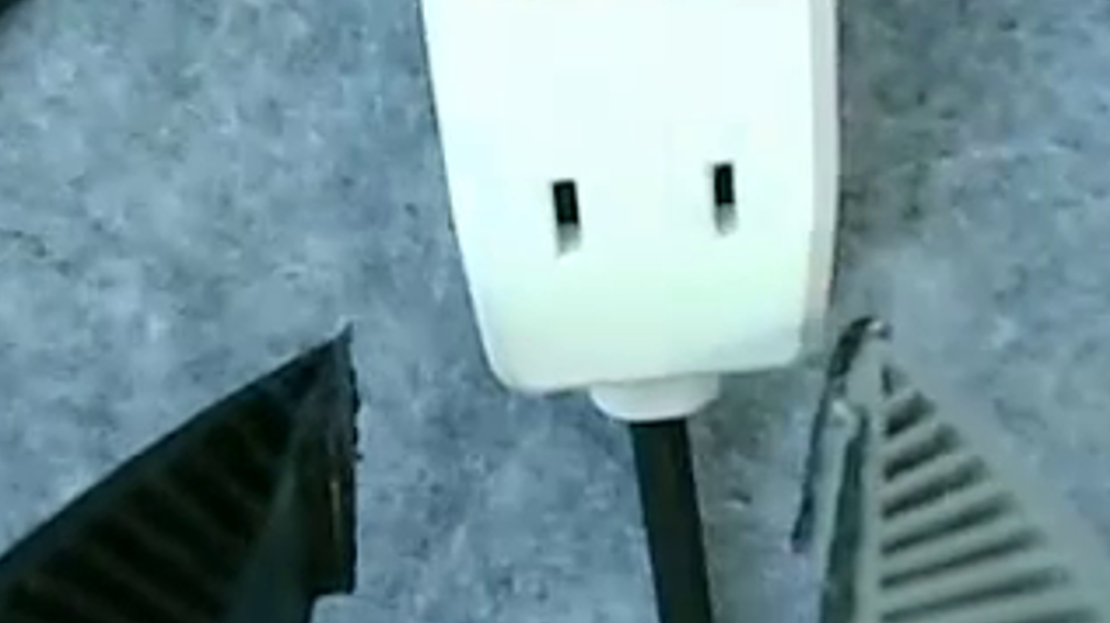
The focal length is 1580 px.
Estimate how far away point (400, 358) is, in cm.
14.6
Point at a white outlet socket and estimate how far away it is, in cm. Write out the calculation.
Position in the image: (625, 54)
Opposite edges: (436, 108), (838, 54)
Apparent span = sqrt((838 - 436)^2 + (108 - 54)^2) = 406 px
True span: about 2.9 cm
Distance = focal length * true span / apparent span = 1580 * 2.9 / 406 = 11.3 cm
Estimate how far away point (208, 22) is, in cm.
13.4
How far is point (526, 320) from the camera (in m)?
0.12
